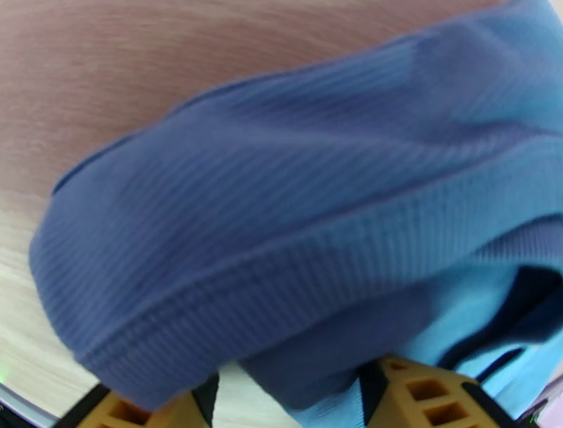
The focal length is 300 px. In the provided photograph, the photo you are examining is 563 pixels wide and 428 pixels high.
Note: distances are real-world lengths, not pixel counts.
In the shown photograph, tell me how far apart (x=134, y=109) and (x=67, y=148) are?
0.95 inches

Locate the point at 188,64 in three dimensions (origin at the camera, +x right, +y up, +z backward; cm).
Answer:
(-2.4, 3.9, -6.3)

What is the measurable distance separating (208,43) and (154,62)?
0.58 inches

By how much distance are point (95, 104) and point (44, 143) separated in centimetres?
2.1

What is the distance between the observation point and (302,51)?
0.067 m

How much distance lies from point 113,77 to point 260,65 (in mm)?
39

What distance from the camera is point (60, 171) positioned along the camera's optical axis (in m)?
0.064

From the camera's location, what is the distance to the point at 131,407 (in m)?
0.056

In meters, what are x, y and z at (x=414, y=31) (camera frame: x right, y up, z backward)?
(0.039, 0.056, -0.067)

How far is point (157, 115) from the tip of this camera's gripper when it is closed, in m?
0.086

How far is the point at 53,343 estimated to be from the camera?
0.259 ft

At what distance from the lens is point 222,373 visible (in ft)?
0.303

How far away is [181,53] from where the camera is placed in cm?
6.2

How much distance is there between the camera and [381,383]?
0.071 metres

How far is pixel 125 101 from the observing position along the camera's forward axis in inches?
2.48

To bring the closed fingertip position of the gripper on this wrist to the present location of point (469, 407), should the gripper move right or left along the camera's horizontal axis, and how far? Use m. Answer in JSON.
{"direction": "right", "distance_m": 0.042}

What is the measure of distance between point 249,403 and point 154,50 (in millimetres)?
124

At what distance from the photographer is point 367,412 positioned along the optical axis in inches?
3.08

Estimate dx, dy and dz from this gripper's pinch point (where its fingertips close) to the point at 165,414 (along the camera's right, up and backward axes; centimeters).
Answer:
(-3.0, 0.3, 3.8)

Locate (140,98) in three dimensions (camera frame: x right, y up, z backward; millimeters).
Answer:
(-37, 31, -64)

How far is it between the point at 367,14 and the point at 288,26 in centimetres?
2.4
